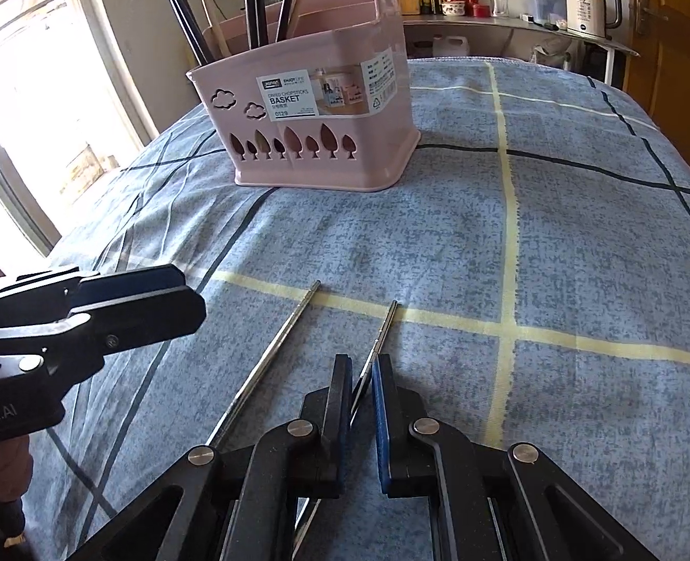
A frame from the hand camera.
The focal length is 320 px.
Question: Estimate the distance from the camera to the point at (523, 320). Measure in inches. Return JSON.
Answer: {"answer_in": 4.8}

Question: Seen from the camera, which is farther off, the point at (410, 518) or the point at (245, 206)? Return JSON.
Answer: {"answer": "point at (245, 206)"}

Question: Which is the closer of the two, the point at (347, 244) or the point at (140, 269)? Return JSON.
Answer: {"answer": "point at (140, 269)"}

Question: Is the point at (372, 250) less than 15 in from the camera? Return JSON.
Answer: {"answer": true}

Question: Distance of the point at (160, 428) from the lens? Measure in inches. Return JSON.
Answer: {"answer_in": 5.0}

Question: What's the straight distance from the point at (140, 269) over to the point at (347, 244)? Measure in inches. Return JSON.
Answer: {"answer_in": 4.3}

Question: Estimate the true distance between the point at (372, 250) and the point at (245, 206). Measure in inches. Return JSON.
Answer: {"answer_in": 4.3}

